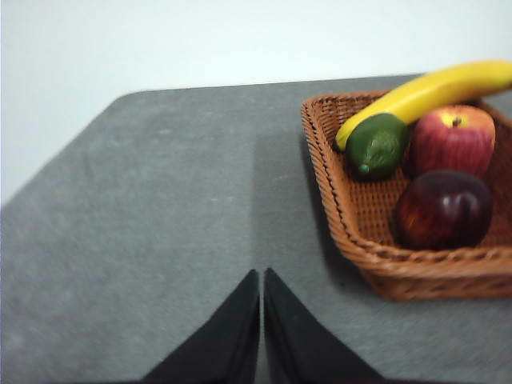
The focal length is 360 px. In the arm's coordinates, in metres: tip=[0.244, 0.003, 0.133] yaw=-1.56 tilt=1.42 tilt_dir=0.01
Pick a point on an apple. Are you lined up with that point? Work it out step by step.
Apple: at (454, 138)
Where the gripper would land if lowered vertically: below the image
Gap right in the image ≈ 0.160 m
Gap up in the image ≈ 0.196 m
Image right, in the arm's axes = (cos(yaw), sin(yaw)) = (cos(-1.56), sin(-1.56)) = (0.011, -1.000)
Image up, in the arm's axes = (-sin(yaw), cos(yaw)) = (1.000, 0.011)
Move = gap right · image right + gap up · image up = 0.160 · (0.011, -1.000) + 0.196 · (1.000, 0.011) = (0.198, -0.158) m
New position = tip + move = (0.244, 0.003) + (0.198, -0.158) = (0.442, -0.155) m
Length of the move = √(0.198² + (-0.158)²) = 0.253 m
Lined up (within 0.02 m)? 0.253 ≥ 0.02, so no
